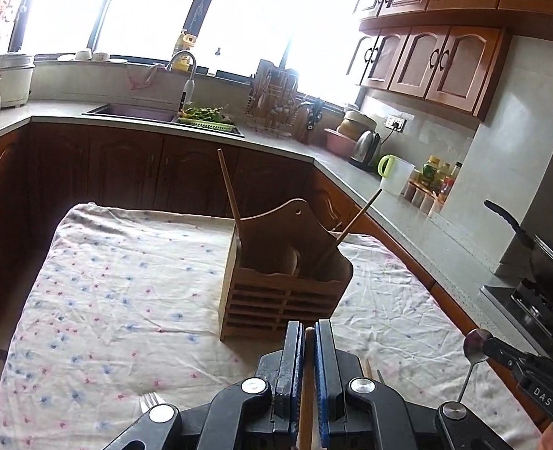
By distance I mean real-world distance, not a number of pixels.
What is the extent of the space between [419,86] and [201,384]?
1.398m

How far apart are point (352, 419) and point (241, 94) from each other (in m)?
1.859

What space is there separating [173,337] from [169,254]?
18.6 cm

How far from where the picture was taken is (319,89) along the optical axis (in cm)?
201.5

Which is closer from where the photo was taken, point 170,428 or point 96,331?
point 170,428

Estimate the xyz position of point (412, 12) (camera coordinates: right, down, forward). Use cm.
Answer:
(61.0, -105.1, 105.9)

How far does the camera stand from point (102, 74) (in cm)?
142.5

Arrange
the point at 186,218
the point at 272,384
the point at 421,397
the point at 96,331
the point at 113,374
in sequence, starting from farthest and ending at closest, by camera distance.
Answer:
the point at 186,218 → the point at 421,397 → the point at 96,331 → the point at 113,374 → the point at 272,384

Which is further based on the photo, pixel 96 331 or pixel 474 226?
pixel 474 226

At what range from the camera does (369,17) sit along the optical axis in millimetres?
1403

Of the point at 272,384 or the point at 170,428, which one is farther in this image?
the point at 272,384

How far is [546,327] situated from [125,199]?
168.6 cm

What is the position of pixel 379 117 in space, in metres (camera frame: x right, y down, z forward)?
(0.691, -0.756, 1.891)

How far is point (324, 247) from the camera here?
400 millimetres

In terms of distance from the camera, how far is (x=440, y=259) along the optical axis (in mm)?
735

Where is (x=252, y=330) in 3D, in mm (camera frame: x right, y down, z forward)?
(-34, 137, 373)

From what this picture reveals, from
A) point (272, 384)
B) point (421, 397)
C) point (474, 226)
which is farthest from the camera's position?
point (474, 226)

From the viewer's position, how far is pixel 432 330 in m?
0.510

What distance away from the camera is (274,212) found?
37.4cm

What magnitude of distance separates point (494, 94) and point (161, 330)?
1.247 meters

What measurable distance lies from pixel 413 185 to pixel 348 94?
1.156 meters

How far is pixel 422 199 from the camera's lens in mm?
1180

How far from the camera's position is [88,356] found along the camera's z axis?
274 millimetres
